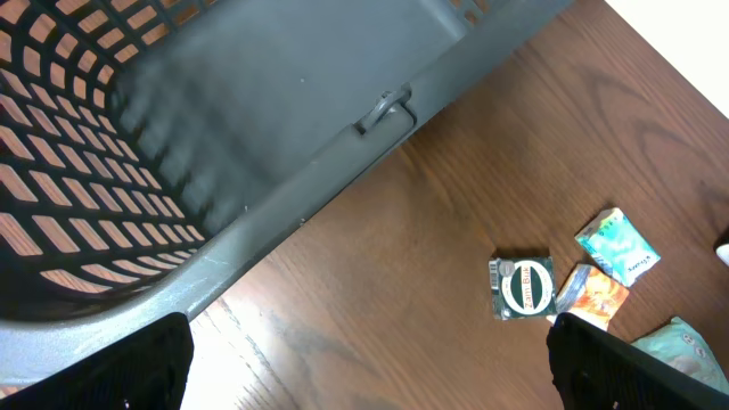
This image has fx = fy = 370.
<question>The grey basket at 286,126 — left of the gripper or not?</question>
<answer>yes</answer>
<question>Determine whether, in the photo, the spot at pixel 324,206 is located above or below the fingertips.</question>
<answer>above</answer>
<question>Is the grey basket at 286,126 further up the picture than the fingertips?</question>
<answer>yes</answer>
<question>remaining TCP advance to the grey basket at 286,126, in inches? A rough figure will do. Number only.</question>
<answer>12</answer>
